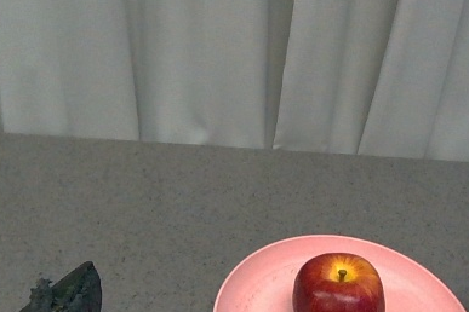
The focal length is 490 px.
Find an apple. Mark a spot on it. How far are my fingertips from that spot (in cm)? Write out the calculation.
Where the fingertips would meet: pixel (301, 277), depth ≈ 10.2 cm
Apple: pixel (338, 300), depth ≈ 37.8 cm
Ahead = object depth − fingertip depth = 37.8 − 10.2 = 27.6 cm
Right of the fingertips ≈ 5.7 cm
Down from the fingertips ≈ 6.8 cm
Straight-line distance = √(ahead² + right² + down²) = √(27.6² + 5.7² + 6.8²) = 29.0 cm
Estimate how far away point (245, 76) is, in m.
0.661
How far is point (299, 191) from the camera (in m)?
0.632
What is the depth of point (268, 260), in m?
0.485
